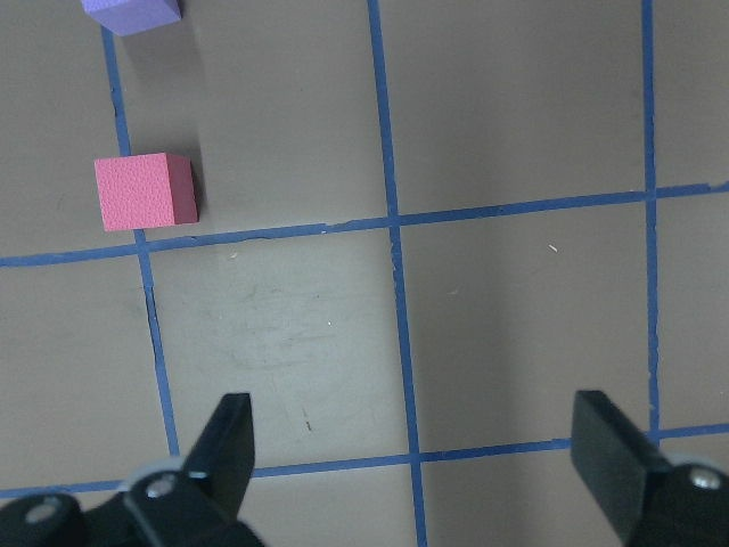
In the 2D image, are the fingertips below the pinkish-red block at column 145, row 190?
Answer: yes
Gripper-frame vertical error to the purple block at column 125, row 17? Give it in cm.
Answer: up 19 centimetres
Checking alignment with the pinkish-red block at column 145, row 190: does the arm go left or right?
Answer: left
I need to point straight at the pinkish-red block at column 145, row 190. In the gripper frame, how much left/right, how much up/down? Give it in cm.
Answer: left 21 centimetres, up 5 centimetres
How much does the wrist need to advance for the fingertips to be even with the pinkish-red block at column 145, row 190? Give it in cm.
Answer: 29 centimetres
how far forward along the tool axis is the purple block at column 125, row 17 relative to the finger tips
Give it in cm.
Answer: 32 centimetres
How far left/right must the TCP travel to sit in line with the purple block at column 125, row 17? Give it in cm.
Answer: left 23 centimetres
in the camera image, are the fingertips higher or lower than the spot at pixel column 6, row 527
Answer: higher
